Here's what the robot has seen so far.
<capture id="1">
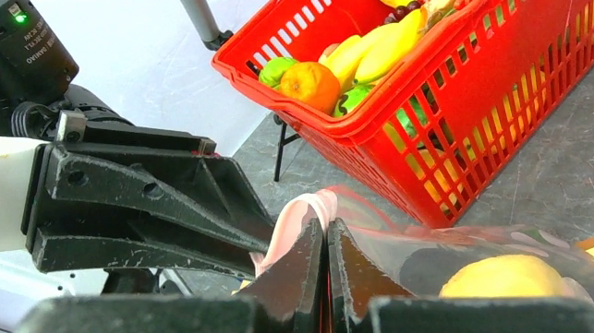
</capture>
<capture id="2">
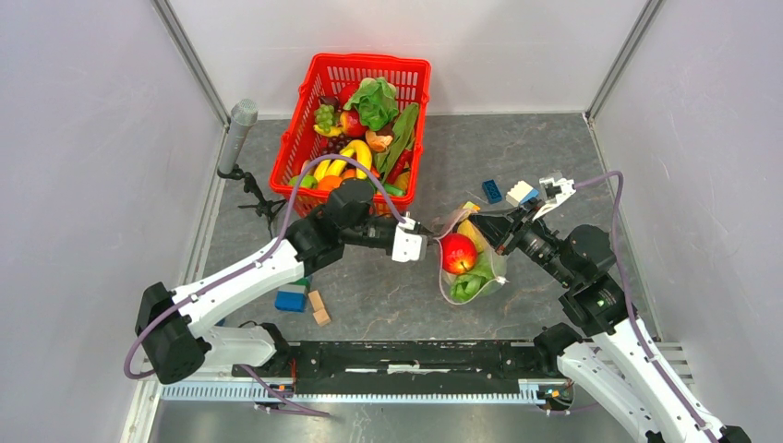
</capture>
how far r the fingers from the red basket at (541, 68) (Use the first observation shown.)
383 millimeters

